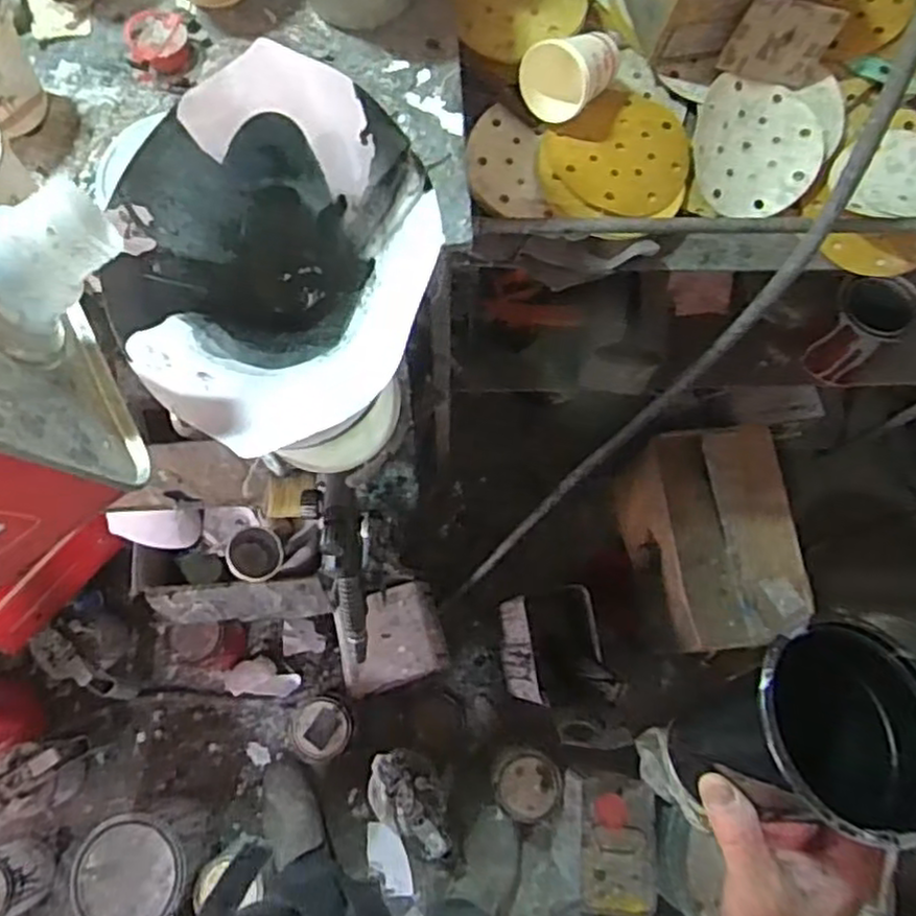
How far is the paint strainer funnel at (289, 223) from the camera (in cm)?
26.9
